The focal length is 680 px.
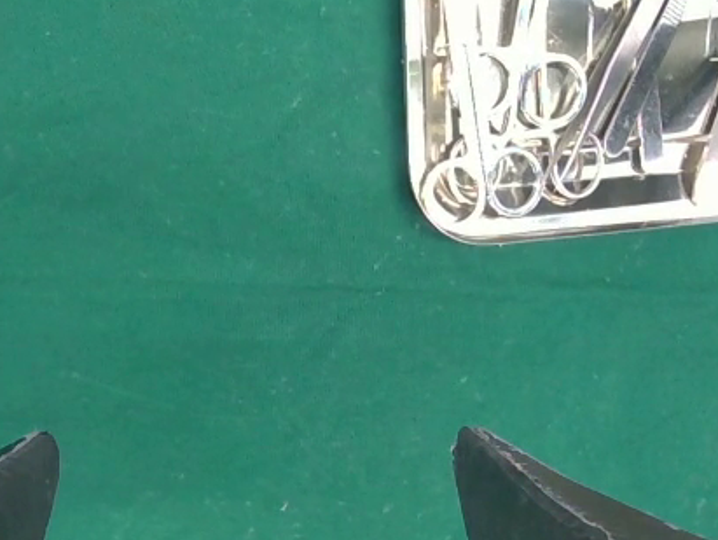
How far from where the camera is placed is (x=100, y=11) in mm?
239

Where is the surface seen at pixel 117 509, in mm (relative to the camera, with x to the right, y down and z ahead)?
(-99, 98, 264)

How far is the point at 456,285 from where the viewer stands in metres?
0.299

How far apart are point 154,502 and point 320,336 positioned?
9.7cm

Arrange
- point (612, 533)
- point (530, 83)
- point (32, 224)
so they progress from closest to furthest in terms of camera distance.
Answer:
point (612, 533)
point (32, 224)
point (530, 83)

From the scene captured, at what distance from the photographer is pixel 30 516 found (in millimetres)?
122

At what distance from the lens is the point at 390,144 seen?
0.280m

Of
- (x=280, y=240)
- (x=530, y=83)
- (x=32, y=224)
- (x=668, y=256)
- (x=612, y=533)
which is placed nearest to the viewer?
(x=612, y=533)

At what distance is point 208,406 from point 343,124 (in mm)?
124

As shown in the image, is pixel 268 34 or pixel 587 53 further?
pixel 587 53

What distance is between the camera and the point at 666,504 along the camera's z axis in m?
0.356

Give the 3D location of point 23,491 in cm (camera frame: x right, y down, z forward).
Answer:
(-6.2, 4.1, 11.8)

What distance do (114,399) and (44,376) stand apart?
28mm

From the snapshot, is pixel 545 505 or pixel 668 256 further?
pixel 668 256

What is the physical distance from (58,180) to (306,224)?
0.311 feet

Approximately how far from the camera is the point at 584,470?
0.336 metres

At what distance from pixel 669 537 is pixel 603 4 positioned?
10.41 inches

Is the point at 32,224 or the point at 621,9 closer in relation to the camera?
the point at 32,224

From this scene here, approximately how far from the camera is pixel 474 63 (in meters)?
0.285

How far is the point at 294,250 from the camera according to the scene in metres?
0.273

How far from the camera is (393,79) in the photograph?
0.277 meters

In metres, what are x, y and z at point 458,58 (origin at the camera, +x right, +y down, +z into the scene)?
(0.039, -0.084, 0.283)

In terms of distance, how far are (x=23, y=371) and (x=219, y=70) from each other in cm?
13.5
